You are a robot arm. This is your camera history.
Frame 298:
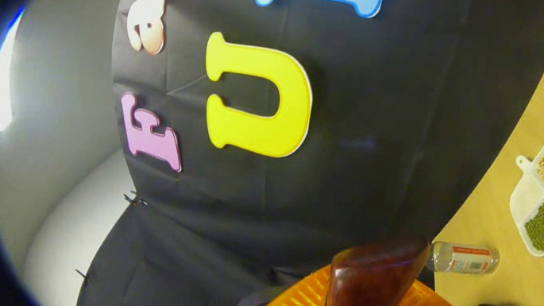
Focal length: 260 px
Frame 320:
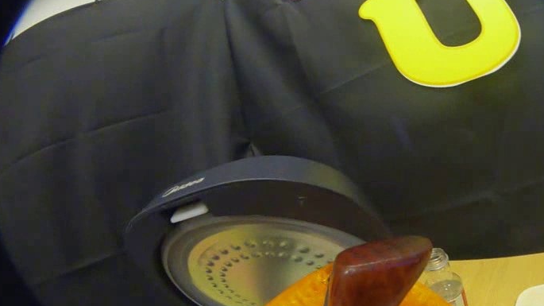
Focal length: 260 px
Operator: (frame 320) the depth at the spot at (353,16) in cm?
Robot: The depth is 51.9 cm.
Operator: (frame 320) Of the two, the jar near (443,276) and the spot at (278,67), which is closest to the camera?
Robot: Going with the jar near (443,276).
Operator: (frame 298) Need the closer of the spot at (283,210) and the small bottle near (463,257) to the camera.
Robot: Looks like the small bottle near (463,257).
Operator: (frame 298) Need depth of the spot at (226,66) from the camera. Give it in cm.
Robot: Depth: 57.7 cm.
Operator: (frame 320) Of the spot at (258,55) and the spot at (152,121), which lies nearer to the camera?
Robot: The spot at (258,55), it seems.
